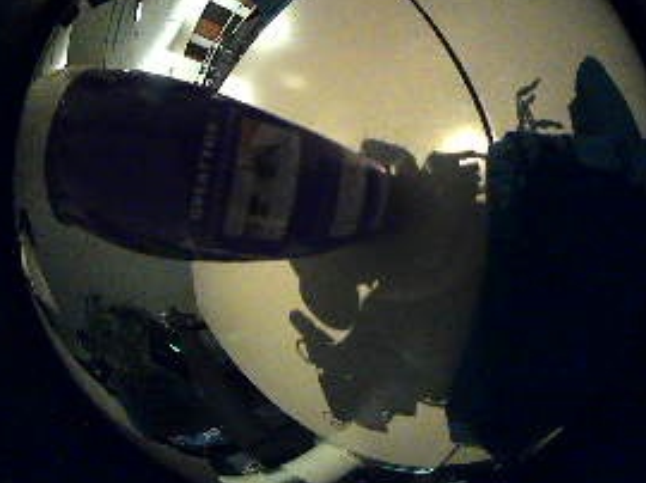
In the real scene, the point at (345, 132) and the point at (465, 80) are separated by 9.4 cm, point to point.
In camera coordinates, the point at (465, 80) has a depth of 5.6 cm.
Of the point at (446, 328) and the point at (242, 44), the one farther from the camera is the point at (242, 44).
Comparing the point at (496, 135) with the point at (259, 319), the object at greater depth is the point at (259, 319).
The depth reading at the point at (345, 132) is 11.8 cm.
